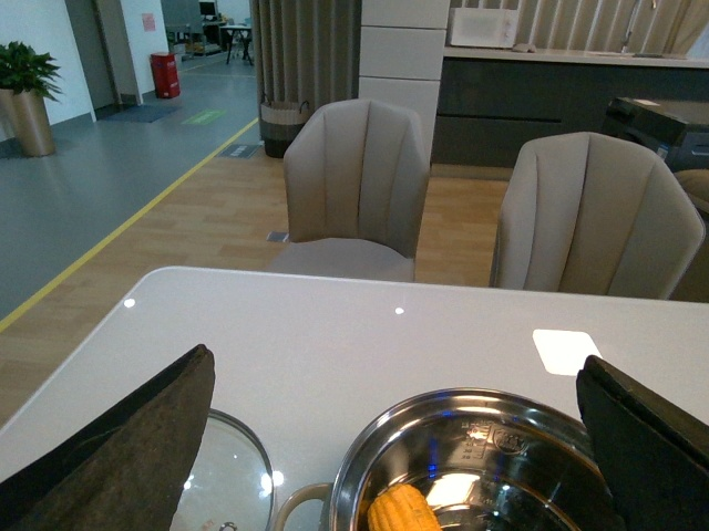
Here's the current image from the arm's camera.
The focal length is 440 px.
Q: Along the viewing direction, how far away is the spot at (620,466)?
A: 8.5 centimeters.
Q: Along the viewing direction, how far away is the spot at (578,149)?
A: 113.2 centimeters.
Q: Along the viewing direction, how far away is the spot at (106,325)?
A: 69.0 centimeters.
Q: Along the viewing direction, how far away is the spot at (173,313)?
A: 72.3 centimeters.
